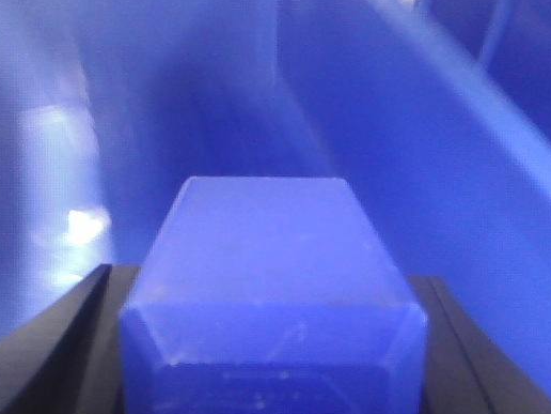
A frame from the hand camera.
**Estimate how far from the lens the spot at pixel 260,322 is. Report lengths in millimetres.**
73 mm.

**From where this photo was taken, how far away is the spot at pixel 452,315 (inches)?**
I'd estimate 3.9 in.

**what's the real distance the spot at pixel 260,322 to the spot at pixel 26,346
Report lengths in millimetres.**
37 mm or so.

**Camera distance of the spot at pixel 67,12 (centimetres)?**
It's 42.2 cm away.

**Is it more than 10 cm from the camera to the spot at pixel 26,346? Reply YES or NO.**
NO.

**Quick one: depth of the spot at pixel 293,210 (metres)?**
Somewhere near 0.110 m.

